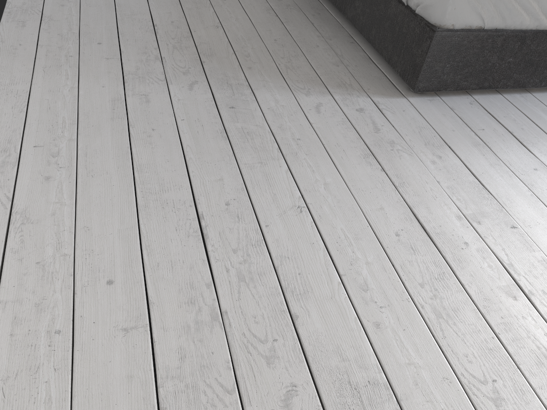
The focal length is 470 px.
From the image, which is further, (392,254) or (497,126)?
(497,126)

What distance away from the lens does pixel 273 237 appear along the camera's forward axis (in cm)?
140

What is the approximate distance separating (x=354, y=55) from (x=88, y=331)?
1.87 metres

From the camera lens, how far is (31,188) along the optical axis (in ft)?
4.70

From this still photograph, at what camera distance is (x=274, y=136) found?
1792 mm

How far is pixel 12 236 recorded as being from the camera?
1.29 m

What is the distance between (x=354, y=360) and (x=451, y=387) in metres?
0.23

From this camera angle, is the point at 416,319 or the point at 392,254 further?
the point at 392,254

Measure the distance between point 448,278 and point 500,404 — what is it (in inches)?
14.5

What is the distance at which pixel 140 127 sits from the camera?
1.73 meters

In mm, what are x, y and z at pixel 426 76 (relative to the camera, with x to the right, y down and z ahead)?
(669, -554, 2069)

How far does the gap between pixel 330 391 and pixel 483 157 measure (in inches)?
47.9

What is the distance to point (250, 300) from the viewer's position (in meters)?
1.23

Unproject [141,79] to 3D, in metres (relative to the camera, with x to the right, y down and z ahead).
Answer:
(-0.55, -0.52, 1.98)

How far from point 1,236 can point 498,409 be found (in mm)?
1329

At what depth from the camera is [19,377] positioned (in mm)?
1012

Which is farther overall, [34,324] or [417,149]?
[417,149]

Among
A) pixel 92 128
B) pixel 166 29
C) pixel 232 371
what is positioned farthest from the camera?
pixel 166 29

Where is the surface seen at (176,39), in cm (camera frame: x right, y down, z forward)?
(-47, -80, 230)

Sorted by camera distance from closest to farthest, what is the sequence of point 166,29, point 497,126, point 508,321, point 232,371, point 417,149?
1. point 232,371
2. point 508,321
3. point 417,149
4. point 497,126
5. point 166,29

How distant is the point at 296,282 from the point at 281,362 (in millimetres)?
245

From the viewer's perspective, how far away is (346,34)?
259 cm

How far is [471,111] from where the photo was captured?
2.13m
